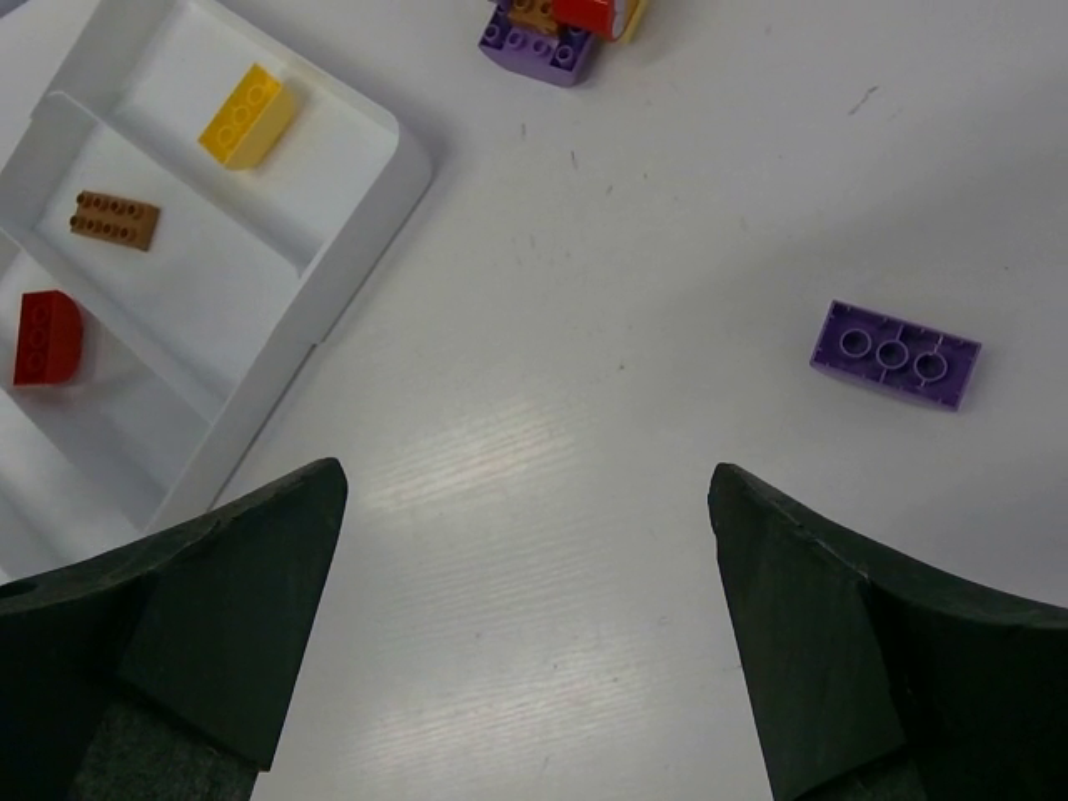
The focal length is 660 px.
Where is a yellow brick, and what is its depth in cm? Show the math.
Pixel: (257, 112)
Edges: (221, 161), (280, 83)
Size in pixels = sqrt((280 - 221)^2 + (161 - 83)^2) = 98 px
True size ≈ 6.1 cm
Distance from the camera = focal length * true size / size in pixels = 660 * 6.1 / 98 = 41.1 cm
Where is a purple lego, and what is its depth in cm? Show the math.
Pixel: (903, 357)
Edges: (885, 387), (906, 320)
Size in pixels = sqrt((906 - 885)^2 + (387 - 320)^2) = 70 px
True size ≈ 3.1 cm
Distance from the camera = focal length * true size / size in pixels = 660 * 3.1 / 70 = 29.2 cm
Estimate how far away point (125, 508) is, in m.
0.413
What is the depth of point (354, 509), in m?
0.379
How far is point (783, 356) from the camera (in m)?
0.323
